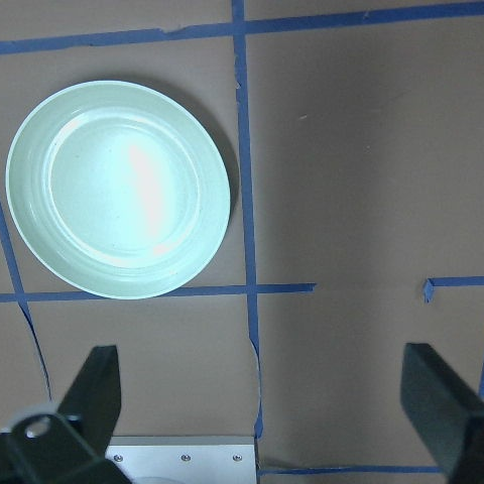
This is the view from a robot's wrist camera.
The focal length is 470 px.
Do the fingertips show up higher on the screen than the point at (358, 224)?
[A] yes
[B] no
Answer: B
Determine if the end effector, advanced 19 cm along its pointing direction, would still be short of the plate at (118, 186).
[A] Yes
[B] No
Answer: A
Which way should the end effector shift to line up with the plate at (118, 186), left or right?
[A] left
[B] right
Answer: A
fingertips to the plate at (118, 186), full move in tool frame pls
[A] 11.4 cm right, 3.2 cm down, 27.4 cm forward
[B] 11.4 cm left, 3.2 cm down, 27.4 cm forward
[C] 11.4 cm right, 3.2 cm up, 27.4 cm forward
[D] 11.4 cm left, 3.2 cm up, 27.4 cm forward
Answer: D
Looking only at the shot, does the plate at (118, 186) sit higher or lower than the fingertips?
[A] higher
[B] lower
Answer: A
